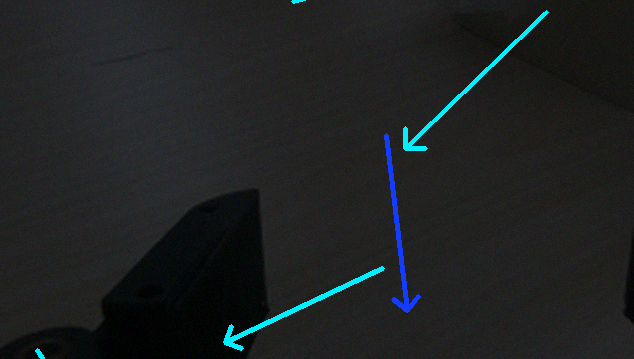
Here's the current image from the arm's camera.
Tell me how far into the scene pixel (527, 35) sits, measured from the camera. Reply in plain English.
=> Somewhere near 24.0 cm.
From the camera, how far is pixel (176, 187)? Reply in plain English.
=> Its depth is about 20.1 cm.
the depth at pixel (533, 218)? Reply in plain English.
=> It's 17.1 cm away.
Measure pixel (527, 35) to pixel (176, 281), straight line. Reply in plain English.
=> Close to 21.5 cm.
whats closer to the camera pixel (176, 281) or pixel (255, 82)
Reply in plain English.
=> Pixel (176, 281), by the look of it.
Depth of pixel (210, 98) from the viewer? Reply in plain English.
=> The depth is 24.5 cm.
